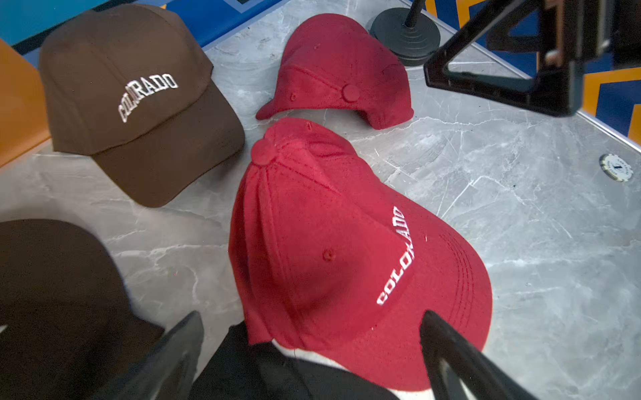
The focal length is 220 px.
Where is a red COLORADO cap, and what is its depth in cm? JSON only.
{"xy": [339, 70], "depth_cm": 20.8}
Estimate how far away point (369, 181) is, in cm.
18.5
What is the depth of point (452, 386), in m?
0.079
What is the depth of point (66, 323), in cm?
18.1
